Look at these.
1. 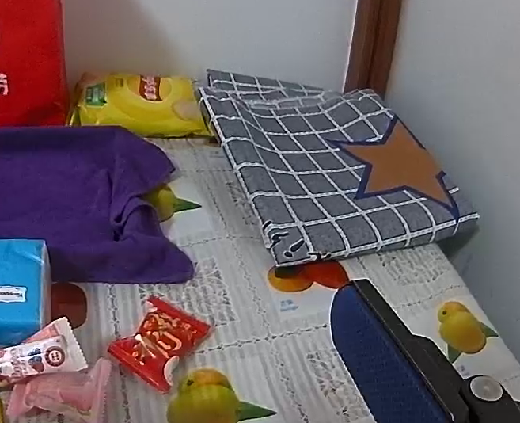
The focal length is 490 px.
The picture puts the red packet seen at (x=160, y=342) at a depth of 34.8 cm.
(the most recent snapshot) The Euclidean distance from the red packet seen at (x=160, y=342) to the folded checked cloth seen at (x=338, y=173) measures 30.8 cm.
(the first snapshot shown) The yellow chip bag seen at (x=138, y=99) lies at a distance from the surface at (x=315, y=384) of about 40.4 cm.
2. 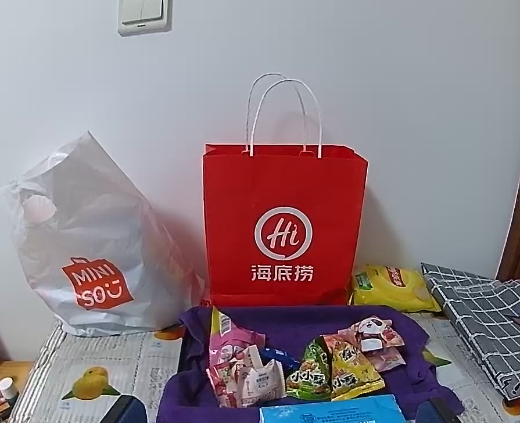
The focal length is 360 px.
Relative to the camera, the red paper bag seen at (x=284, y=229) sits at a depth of 51.6 cm.
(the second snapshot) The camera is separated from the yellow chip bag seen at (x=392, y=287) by 59.4 cm.
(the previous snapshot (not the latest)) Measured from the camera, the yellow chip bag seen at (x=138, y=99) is 58.6 cm away.
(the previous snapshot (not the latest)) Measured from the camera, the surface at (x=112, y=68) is 64.7 cm away.
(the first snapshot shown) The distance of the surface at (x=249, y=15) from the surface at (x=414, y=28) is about 24.7 cm.
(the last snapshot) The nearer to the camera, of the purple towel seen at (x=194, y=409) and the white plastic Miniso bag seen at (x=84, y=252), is the purple towel.
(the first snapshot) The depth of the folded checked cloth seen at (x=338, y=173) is 56.8 cm.
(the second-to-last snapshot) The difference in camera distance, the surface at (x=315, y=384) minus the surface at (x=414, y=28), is -29.1 cm.
